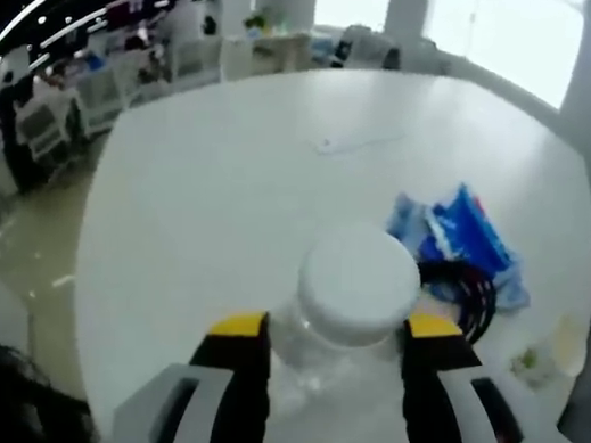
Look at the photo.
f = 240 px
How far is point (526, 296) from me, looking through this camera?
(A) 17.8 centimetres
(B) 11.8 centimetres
A
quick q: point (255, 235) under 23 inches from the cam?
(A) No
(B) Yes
B
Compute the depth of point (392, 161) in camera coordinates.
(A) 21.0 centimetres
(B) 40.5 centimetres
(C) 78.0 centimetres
B
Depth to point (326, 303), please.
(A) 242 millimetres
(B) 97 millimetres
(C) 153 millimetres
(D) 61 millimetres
D
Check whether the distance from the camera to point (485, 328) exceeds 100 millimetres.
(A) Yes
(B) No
A
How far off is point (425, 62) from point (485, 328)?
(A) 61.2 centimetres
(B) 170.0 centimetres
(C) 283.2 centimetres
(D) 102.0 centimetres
B
